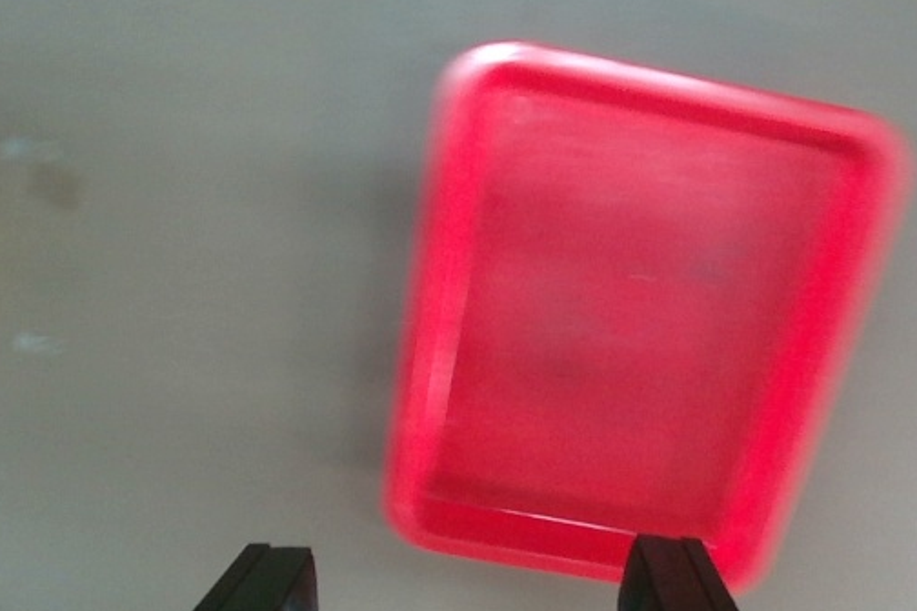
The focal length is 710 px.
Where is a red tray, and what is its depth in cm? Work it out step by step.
Location: (650, 248)
Edge pixels: (586, 576), (686, 76)
Size in pixels = sqrt((686 - 586)^2 + (576 - 76)^2) = 510 px
True size ≈ 33.3 cm
Depth = focal length * true size / size in pixels = 710 * 33.3 / 510 = 46.4 cm
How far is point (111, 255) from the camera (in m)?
0.46
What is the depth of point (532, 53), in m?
0.39
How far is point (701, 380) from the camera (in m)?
0.47
